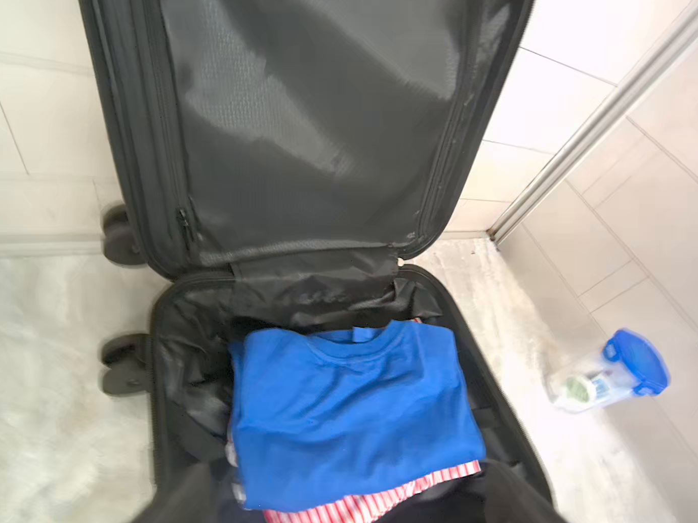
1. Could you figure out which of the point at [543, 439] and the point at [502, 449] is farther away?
The point at [543, 439]
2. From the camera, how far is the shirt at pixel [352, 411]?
36.0 cm
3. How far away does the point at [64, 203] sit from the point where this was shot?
42.6 cm
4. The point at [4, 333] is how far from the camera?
35.2 cm
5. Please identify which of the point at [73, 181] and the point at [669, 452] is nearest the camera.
The point at [73, 181]
